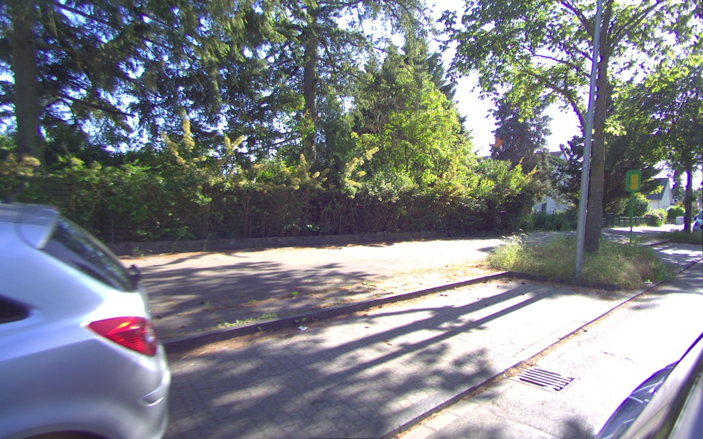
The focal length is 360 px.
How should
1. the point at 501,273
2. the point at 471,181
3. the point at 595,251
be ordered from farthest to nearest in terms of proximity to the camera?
the point at 471,181 > the point at 595,251 > the point at 501,273

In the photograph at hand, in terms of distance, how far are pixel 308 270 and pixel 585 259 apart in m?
6.53

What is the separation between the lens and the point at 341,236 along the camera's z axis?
36.7ft

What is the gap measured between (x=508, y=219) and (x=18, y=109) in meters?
18.2

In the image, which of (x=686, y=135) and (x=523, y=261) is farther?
(x=686, y=135)

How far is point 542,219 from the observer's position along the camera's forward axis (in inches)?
906

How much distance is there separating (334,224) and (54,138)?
7441 mm

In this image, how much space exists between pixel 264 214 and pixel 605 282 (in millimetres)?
8677

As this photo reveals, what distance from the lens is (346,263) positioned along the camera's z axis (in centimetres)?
754

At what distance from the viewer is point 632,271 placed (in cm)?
779

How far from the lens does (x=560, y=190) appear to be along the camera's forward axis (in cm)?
3172

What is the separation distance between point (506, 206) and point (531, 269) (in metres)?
10.0

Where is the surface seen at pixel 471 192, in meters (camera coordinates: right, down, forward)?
(5.48, -0.95, 16.00)

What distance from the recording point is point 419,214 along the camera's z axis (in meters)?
13.6

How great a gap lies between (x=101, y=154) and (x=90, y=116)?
150 inches

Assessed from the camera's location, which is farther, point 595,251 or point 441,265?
point 595,251

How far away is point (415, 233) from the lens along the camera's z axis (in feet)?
44.2

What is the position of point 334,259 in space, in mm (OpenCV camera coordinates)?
(-264, 918, 7831)

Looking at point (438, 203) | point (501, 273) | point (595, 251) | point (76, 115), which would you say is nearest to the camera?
point (501, 273)

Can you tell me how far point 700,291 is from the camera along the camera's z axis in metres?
7.23

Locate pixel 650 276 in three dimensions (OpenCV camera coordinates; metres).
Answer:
(7.10, 1.38, 8.51)

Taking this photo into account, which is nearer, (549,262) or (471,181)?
(549,262)

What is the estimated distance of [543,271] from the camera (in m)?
7.70
